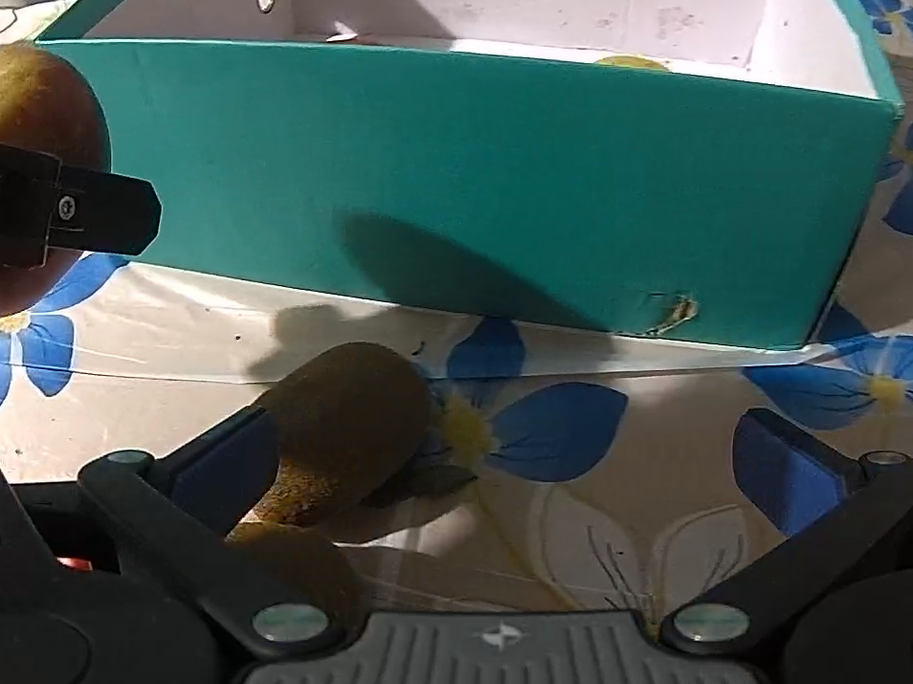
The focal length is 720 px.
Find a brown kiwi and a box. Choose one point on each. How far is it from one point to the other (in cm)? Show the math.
Brown kiwi: at (344, 422), depth ≈ 18.7 cm
Box: at (492, 173), depth ≈ 21.1 cm
Gap across the image ≈ 8.0 cm
Depth gap = 21.1 - 18.7 = 2.4 cm
Distance = √(gap across the image² + depth gap²) = √(8.0² + 2.4²) = 8.4 cm
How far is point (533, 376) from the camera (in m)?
0.242
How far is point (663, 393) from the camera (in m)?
0.235
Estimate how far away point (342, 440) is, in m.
0.185
